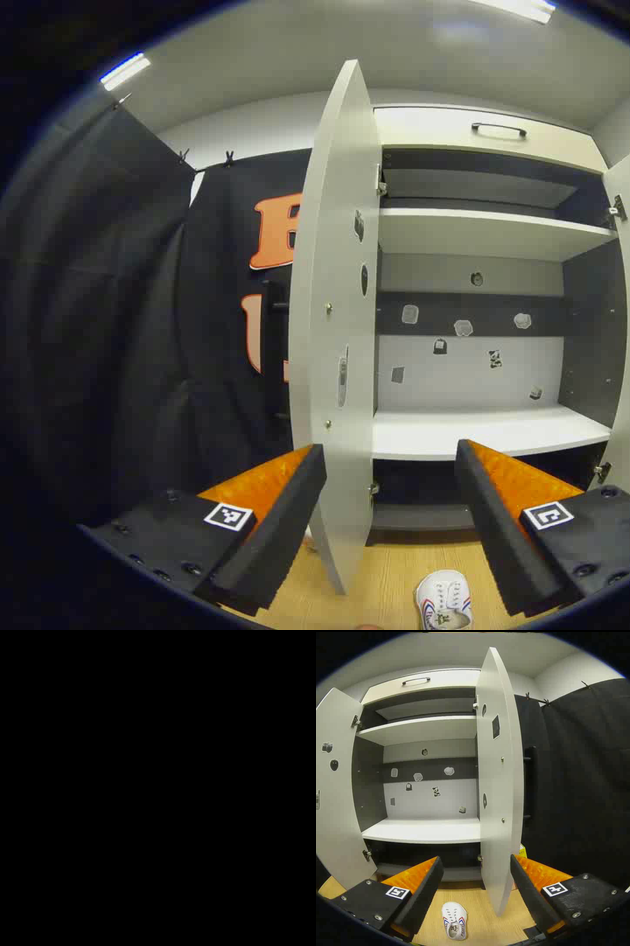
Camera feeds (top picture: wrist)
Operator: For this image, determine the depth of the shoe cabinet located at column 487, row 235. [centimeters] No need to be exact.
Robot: 46
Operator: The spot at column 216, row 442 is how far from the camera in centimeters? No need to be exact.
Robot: 96
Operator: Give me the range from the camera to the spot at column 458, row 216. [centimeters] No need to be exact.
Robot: 41
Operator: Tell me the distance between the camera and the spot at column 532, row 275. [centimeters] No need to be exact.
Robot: 55
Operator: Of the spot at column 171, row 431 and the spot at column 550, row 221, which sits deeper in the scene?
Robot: spot at column 171, row 431
